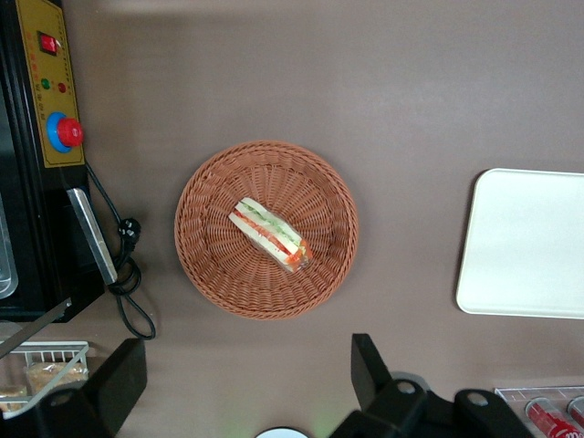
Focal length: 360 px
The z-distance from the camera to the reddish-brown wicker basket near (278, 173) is 586 millimeters.
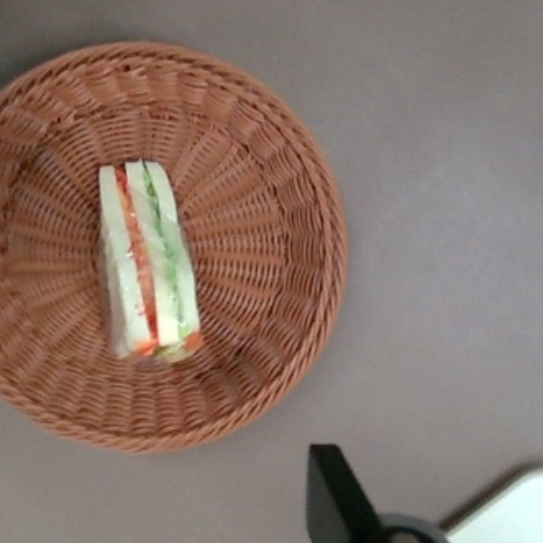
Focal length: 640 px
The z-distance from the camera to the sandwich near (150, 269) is 405 millimeters.
